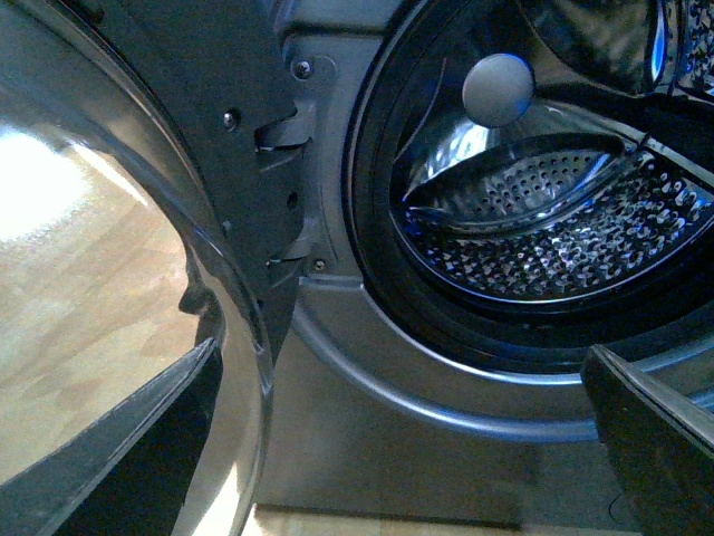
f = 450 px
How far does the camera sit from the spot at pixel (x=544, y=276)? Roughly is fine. approx. 56 cm
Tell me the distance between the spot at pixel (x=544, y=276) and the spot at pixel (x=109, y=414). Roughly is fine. approx. 56 cm
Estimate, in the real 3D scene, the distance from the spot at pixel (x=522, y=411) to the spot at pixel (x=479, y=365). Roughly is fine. approx. 8 cm
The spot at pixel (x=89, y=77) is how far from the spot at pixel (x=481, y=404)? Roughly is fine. approx. 44 cm
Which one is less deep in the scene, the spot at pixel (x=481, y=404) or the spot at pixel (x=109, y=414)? the spot at pixel (x=109, y=414)
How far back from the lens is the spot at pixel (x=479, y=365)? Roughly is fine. approx. 45 cm
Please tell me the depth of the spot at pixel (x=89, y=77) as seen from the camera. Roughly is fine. approx. 14 cm
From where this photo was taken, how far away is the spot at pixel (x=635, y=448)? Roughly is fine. approx. 8 cm
